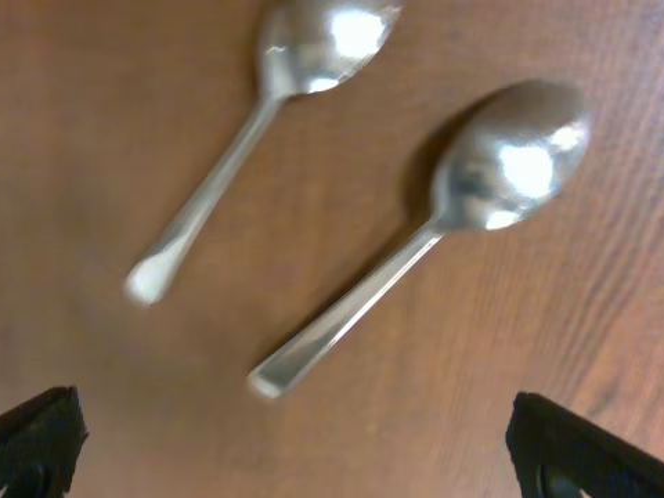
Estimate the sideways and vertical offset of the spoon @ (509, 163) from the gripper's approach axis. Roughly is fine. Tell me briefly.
Go 8 cm right and 3 cm up.

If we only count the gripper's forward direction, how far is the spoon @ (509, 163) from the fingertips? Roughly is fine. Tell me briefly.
9 cm from the fingertips.

